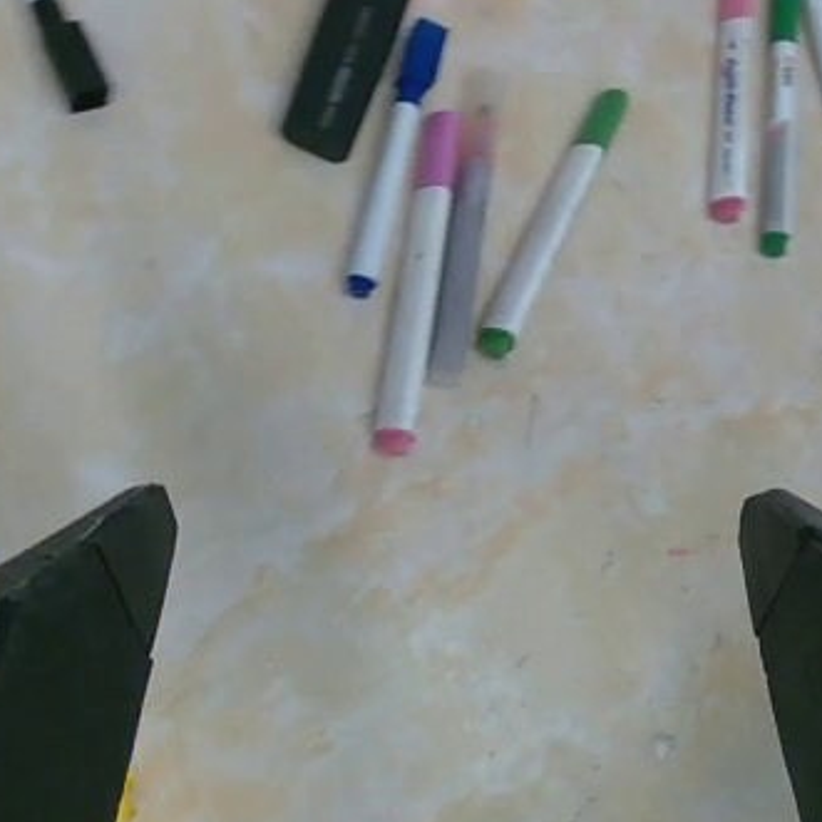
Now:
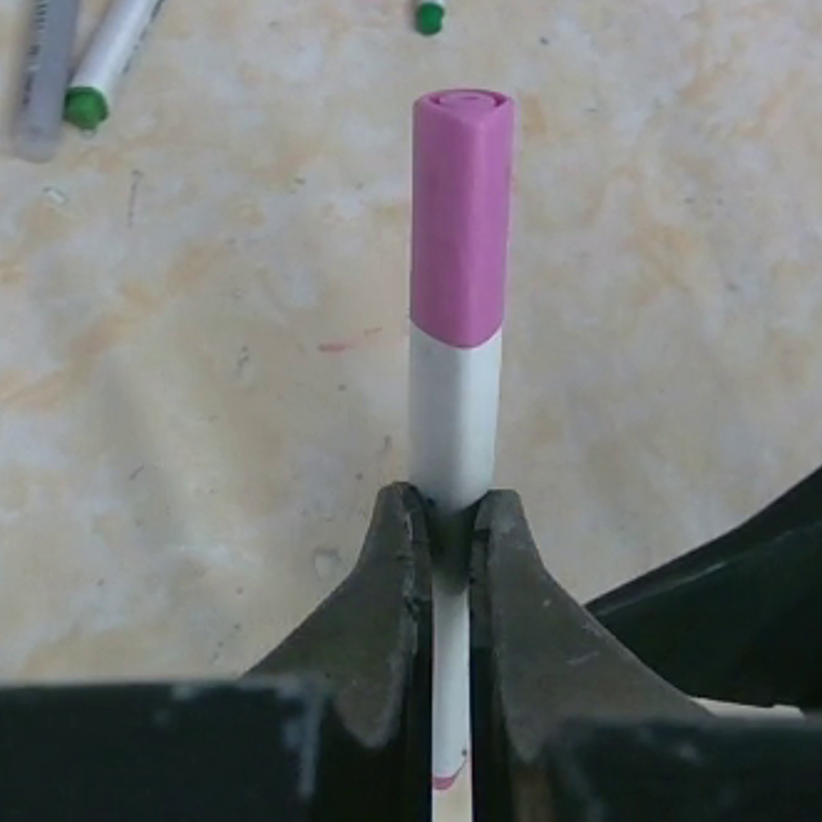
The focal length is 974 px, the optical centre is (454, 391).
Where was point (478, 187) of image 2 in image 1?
moved
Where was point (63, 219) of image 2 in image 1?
[479, 440]
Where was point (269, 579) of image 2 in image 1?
[619, 759]
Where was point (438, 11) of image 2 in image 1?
[783, 237]
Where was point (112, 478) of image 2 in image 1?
[505, 664]
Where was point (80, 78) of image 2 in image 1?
[496, 319]
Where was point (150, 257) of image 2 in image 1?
[541, 471]
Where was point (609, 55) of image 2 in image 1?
out of view
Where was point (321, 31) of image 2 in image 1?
[682, 259]
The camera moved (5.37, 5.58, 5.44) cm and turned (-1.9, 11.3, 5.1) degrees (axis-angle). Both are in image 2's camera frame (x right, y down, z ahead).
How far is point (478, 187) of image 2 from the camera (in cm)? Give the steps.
In image 1: it moved, so can't triangulate
Depth ≈ 11.5 cm
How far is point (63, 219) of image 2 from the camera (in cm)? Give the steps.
In image 1: (479, 440)
Lens distortion: small
Without the rotation = (479, 440) rotated by (1.9, -11.3, -5.1) degrees = (288, 414)
Shift in x = 288 − 63 = 225 px
Pixels from centre = 288 − 454 = -166 px
Depth = (focal length × move right − pixels from centre × move ahead) ÷ shift = (974 × 5.37 − (-166) × 5.44) ÷ 225 = (5230.38 − (-903.04)) ÷ 225 = 6133.42 ÷ 225 = 27.3 cm
